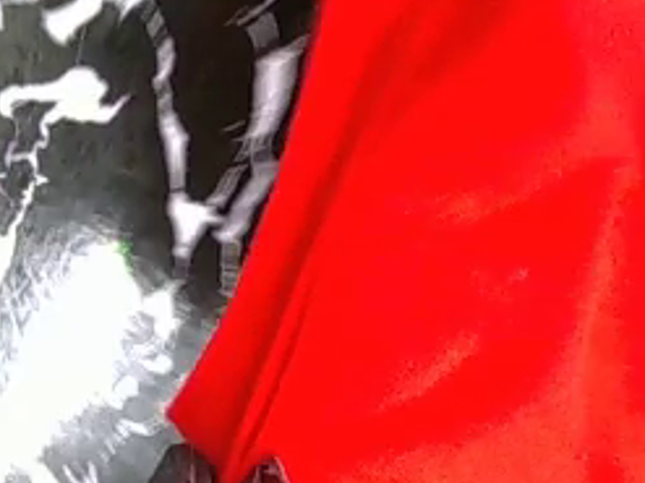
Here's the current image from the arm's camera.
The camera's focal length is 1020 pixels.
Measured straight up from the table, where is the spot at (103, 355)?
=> 0 mm
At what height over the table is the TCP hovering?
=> 80 mm
